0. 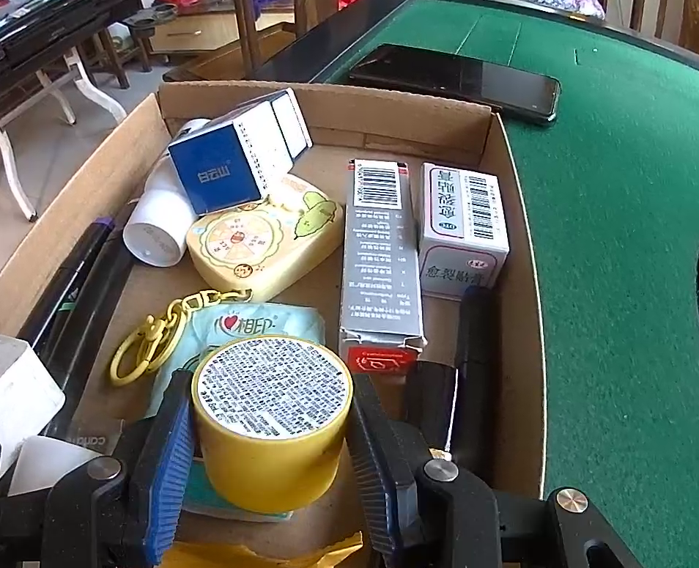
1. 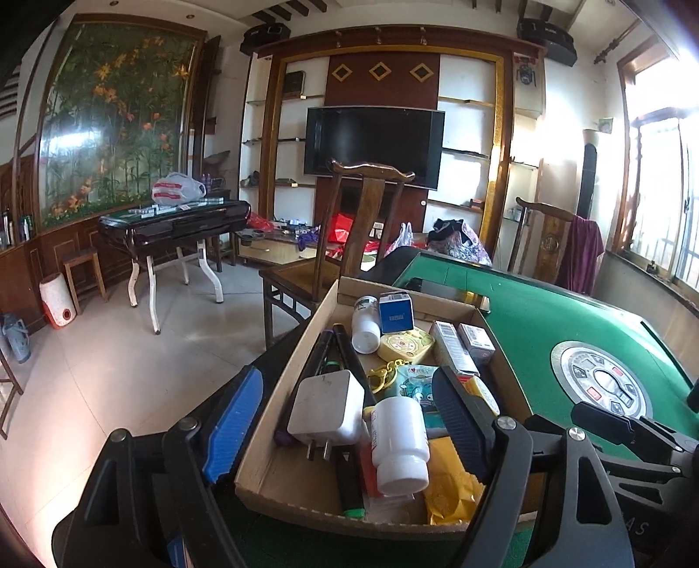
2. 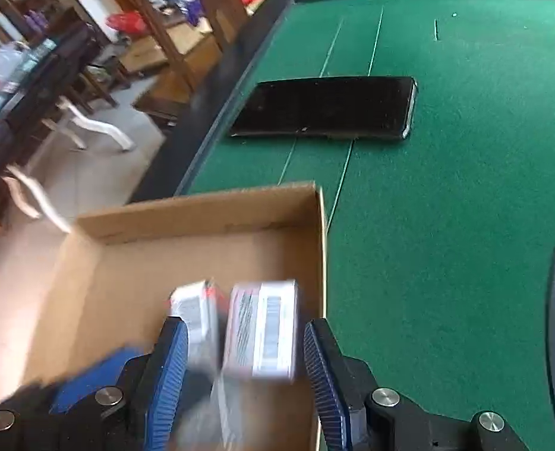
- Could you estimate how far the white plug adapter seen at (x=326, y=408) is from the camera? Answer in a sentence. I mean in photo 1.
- The depth is 16.3 centimeters.
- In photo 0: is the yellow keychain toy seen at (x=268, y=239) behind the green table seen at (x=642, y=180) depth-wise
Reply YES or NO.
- NO
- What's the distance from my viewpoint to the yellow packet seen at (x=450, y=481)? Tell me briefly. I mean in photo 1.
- Roughly 12.6 centimeters.
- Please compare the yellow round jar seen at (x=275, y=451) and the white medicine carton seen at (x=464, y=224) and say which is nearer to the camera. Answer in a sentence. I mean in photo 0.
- The yellow round jar is closer to the camera.
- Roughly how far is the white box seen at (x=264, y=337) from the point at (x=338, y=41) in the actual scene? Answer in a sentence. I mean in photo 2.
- That's roughly 32.0 centimeters.
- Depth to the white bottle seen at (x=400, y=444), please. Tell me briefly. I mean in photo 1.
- Looks like 13.2 centimeters.
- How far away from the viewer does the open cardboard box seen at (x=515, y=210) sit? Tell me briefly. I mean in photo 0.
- Around 17.3 centimeters.
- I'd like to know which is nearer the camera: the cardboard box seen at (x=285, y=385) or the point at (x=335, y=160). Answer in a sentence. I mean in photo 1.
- That would be the cardboard box seen at (x=285, y=385).
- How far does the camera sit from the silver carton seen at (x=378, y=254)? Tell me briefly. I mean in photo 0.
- Looks like 16.0 centimeters.
